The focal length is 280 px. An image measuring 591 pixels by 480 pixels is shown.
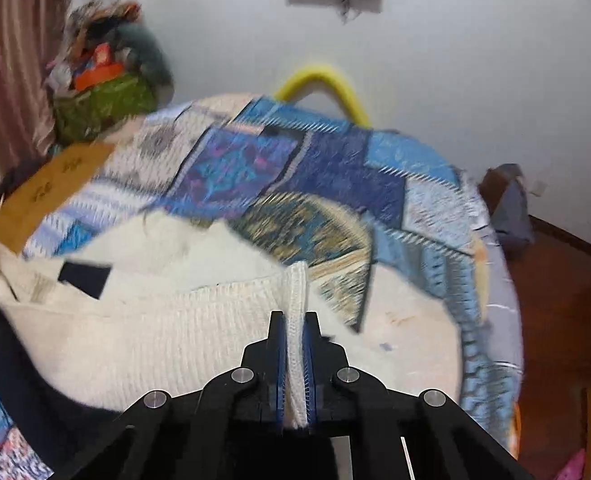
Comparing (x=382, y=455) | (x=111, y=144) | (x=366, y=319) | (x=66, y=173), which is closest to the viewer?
(x=382, y=455)

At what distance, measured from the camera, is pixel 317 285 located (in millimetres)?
242

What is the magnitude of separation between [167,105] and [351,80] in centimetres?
110.7

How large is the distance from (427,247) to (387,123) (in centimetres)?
105.2

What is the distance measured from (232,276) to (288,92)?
1.252 metres

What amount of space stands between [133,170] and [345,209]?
443 mm

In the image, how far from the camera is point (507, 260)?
1.028 metres

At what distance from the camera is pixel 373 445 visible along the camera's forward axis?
1.81 inches

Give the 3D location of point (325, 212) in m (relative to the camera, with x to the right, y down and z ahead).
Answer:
(0.036, -0.033, 0.330)

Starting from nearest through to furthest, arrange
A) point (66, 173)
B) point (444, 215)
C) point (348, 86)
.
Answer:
point (444, 215) < point (66, 173) < point (348, 86)

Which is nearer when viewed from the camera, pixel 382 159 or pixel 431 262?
pixel 431 262

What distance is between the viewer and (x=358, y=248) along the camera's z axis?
0.918 feet

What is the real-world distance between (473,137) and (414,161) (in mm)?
935

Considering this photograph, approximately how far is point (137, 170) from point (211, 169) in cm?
18.2

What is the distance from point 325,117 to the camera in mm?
589

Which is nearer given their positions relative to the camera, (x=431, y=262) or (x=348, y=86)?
(x=431, y=262)

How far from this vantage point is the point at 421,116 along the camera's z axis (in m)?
1.128

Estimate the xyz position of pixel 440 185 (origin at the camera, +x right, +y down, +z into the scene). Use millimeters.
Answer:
(267, -103, 458)

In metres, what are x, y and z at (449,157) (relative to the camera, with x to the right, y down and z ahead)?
(0.775, -0.421, 1.212)

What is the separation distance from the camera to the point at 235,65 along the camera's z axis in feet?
3.948

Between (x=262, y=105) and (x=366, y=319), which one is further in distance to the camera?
(x=262, y=105)

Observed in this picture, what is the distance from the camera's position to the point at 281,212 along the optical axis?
33.0 centimetres

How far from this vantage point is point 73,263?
226mm
